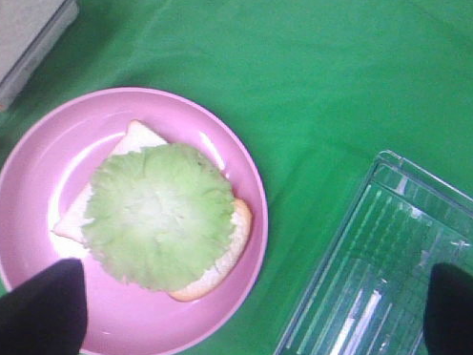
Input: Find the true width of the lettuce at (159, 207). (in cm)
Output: I'd put it at 10.9 cm.
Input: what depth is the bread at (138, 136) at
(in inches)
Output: That's 14.6 in.
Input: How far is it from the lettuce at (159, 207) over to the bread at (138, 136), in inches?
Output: That's roughly 2.2 in.
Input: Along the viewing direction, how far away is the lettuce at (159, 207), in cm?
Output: Roughly 36.7 cm from the viewpoint.
